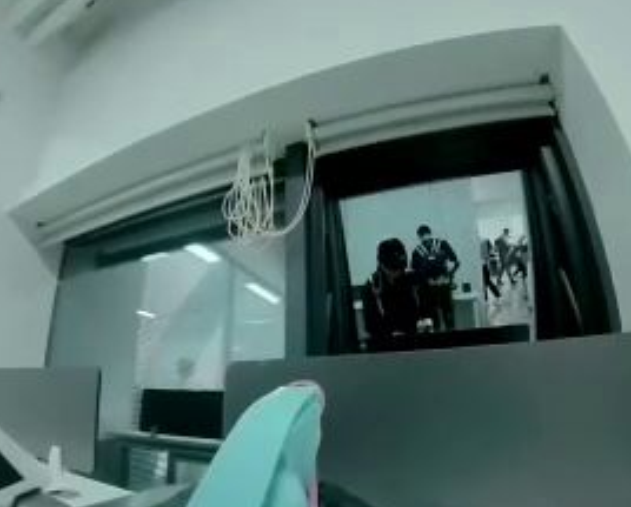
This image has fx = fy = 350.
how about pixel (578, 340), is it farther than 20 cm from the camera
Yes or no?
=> yes
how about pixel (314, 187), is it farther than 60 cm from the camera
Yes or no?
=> yes
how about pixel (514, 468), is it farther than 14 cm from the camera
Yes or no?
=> yes
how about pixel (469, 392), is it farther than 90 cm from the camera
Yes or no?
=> no
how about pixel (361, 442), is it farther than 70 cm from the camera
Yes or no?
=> no
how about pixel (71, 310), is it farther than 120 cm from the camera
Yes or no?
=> yes
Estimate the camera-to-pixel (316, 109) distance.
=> about 102.3 cm
